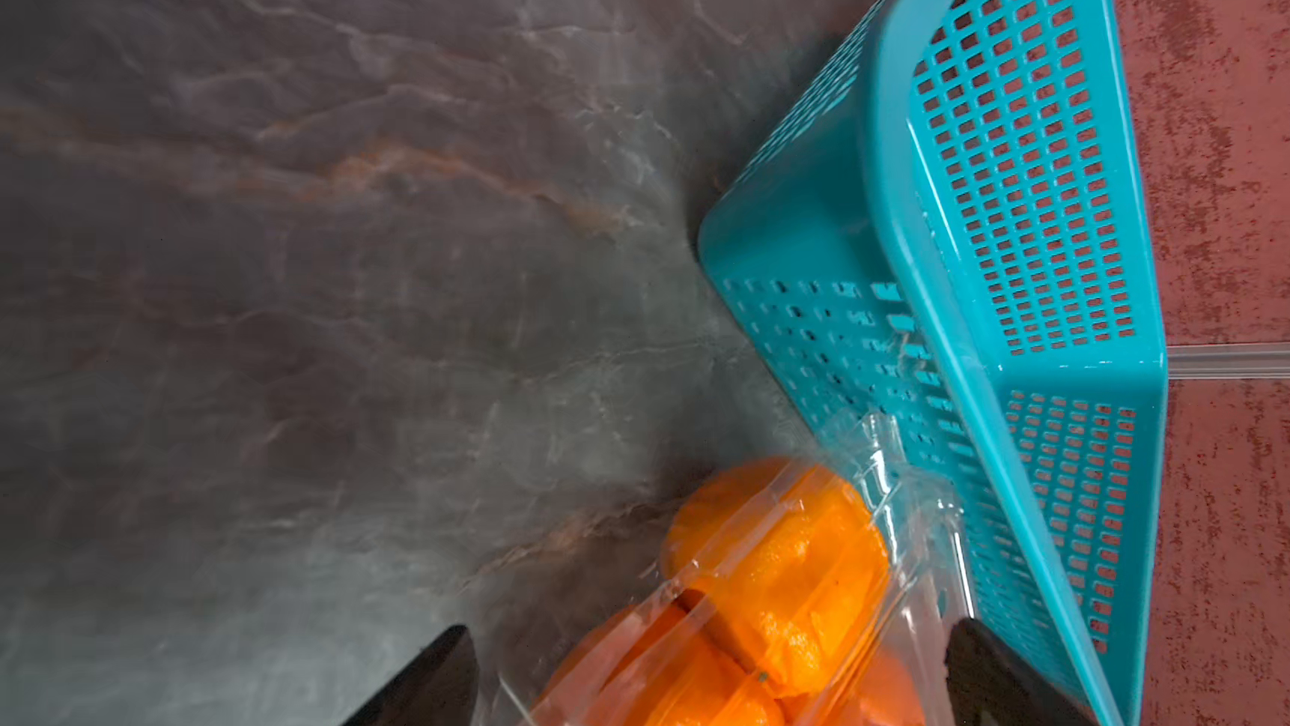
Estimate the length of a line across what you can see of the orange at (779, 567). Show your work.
Real size ≈ 6.3 cm
Edge pixels: (714, 639), (852, 488)
Size in pixels = sqrt((852 - 714)^2 + (639 - 488)^2) = 205 px
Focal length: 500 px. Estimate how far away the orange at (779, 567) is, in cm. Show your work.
Distance from the camera = focal length * real size / size in pixels = 500 * 6.3 / 205 = 15.4 cm
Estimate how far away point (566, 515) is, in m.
0.164
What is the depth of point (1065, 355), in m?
0.387
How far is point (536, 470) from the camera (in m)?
0.157
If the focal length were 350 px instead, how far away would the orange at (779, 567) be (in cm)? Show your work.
Distance from the camera = focal length * real size / size in pixels = 350 * 6.3 / 205 = 10.8 cm
